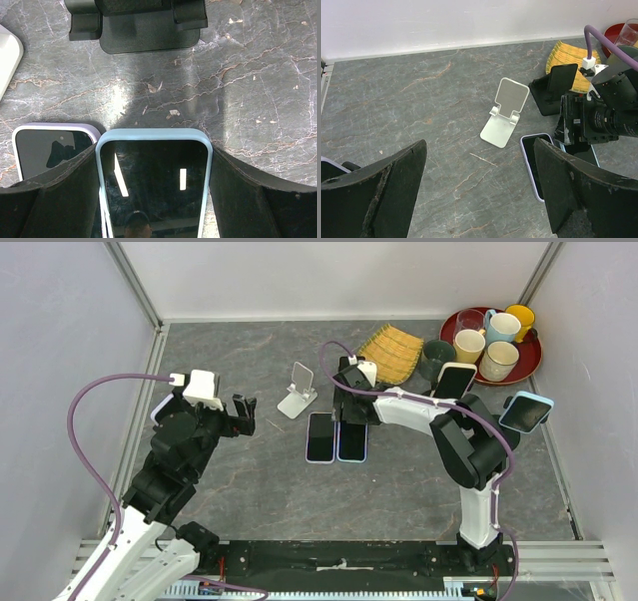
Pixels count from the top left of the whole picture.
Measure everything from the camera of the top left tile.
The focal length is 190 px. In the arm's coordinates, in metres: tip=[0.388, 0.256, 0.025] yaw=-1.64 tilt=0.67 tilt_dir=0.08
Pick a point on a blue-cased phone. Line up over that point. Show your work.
Blue-cased phone: at (153, 193)
Going straight down, the gripper lands at: (155, 146)
Error right in the image: about 0.000 m
Error up in the image: about -0.031 m
Image right, in the arm's axes = (cos(yaw), sin(yaw)) = (cos(-1.64), sin(-1.64)) = (-0.069, -0.998)
Image up, in the arm's axes = (-sin(yaw), cos(yaw)) = (0.998, -0.069)
Move = error right * image right + error up * image up = 0.000 * (-0.069, -0.998) + (-0.031) * (0.998, -0.069) = (-0.031, 0.002) m
New position = tip + move = (0.388, 0.256) + (-0.031, 0.002) = (0.357, 0.258) m
Length of the move = sqrt((-0.031)^2 + 0.002^2) = 0.031 m
Lined up already (within 0.02 m)? 0.031 >= 0.02, so no
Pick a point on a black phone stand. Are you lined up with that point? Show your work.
Black phone stand: at (138, 24)
Going straight down, the gripper lands at: (155, 146)
Error right in the image: about -0.011 m
Error up in the image: about 0.086 m
Image right, in the arm's axes = (cos(yaw), sin(yaw)) = (cos(-1.64), sin(-1.64)) = (-0.069, -0.998)
Image up, in the arm's axes = (-sin(yaw), cos(yaw)) = (0.998, -0.069)
Move = error right * image right + error up * image up = -0.011 * (-0.069, -0.998) + 0.086 * (0.998, -0.069) = (0.087, 0.005) m
New position = tip + move = (0.388, 0.256) + (0.087, 0.005) = (0.475, 0.261) m
Length of the move = sqrt(0.087^2 + 0.005^2) = 0.087 m
Lined up (within 0.02 m)? 0.087 >= 0.02, so no
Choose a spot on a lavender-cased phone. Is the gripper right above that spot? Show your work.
Lavender-cased phone: at (46, 149)
Going straight down, the gripper lands at: (155, 146)
Error right in the image: about -0.089 m
Error up in the image: about -0.005 m
Image right, in the arm's axes = (cos(yaw), sin(yaw)) = (cos(-1.64), sin(-1.64)) = (-0.069, -0.998)
Image up, in the arm's axes = (-sin(yaw), cos(yaw)) = (0.998, -0.069)
Move = error right * image right + error up * image up = -0.089 * (-0.069, -0.998) + (-0.005) * (0.998, -0.069) = (0.001, 0.089) m
New position = tip + move = (0.388, 0.256) + (0.001, 0.089) = (0.389, 0.345) m
Length of the move = sqrt(0.001^2 + 0.089^2) = 0.089 m
Lined up (within 0.02 m)? 0.089 >= 0.02, so no
